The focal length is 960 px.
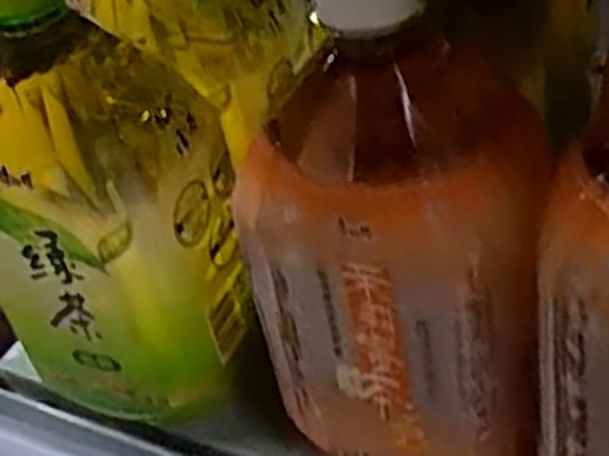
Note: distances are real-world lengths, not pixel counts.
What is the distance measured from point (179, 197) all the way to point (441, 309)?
103 mm

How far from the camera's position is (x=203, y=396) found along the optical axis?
0.39 metres

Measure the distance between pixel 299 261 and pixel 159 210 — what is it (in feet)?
0.19

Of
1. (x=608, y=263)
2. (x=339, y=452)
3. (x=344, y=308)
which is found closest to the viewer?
(x=608, y=263)

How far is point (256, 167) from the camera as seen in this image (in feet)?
1.00

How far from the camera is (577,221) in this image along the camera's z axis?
25.5cm

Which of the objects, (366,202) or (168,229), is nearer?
(366,202)

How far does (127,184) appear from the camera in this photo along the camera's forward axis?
33.0 centimetres

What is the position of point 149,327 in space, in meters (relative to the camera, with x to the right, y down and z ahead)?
(-0.059, 0.037, 0.364)

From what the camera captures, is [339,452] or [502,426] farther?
[339,452]

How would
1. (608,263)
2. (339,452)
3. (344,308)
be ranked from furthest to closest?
1. (339,452)
2. (344,308)
3. (608,263)

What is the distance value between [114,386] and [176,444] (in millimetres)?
38

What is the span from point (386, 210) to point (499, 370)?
0.07 metres

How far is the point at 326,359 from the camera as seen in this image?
336 millimetres

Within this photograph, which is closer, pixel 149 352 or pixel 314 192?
pixel 314 192

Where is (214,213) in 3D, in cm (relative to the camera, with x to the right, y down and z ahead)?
(-3.4, -0.6, 36.6)

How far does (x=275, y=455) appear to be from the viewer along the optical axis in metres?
0.39

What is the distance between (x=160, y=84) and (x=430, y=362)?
15.0 centimetres

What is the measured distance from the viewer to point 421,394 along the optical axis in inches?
12.82

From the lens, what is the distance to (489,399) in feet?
1.05

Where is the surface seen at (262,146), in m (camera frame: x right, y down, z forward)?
(-0.013, -0.026, 0.305)

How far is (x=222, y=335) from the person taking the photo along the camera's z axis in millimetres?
383
